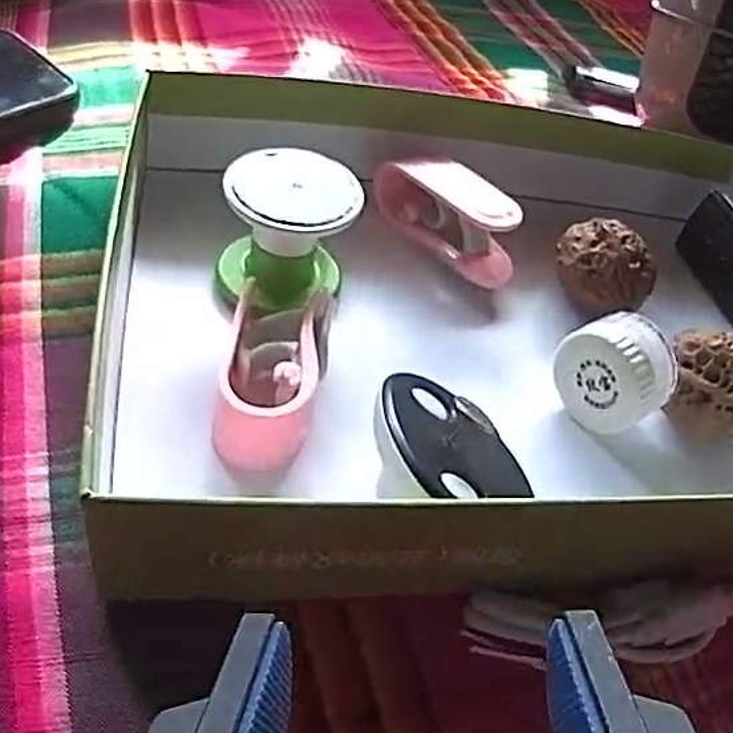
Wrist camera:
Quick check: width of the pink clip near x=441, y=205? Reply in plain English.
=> A grasp on the pink clip near x=441, y=205 requires a jaw opening of about 0.027 m.
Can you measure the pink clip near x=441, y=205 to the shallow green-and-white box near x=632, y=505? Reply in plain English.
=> The straight-line distance between the pink clip near x=441, y=205 and the shallow green-and-white box near x=632, y=505 is 0.116 m.
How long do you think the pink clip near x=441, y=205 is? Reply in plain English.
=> The true length of the pink clip near x=441, y=205, not its pixel size, is 0.043 m.
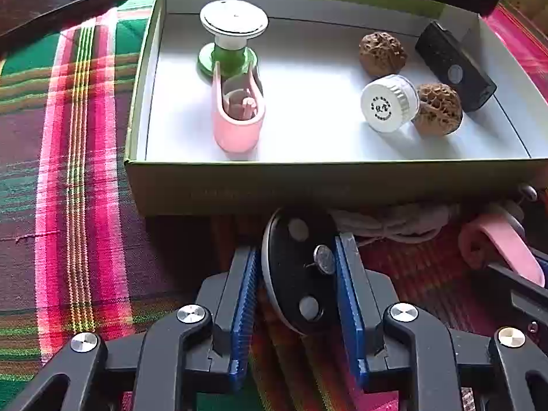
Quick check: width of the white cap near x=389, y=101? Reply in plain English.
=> A grasp on the white cap near x=389, y=101 requires a jaw opening of about 0.031 m.
